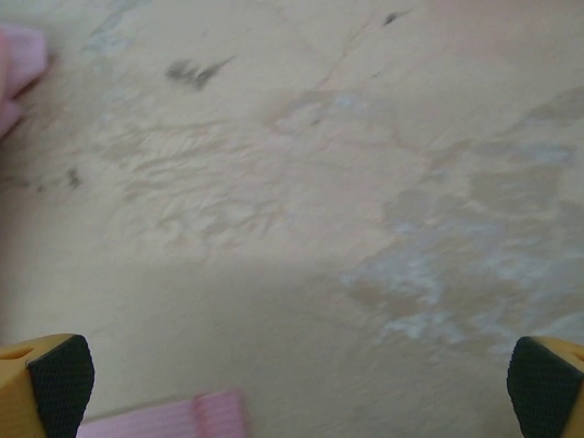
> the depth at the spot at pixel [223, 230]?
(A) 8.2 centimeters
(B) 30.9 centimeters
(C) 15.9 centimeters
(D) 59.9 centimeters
(C)
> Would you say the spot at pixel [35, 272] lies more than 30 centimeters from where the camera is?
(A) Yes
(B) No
(B)
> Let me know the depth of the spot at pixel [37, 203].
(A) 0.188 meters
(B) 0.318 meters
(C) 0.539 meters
(A)
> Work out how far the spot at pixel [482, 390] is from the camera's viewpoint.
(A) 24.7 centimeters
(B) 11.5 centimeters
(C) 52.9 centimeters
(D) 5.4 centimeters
(B)
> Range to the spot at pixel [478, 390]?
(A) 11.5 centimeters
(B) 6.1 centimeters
(A)
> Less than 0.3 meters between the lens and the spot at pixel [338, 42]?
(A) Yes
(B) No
(A)
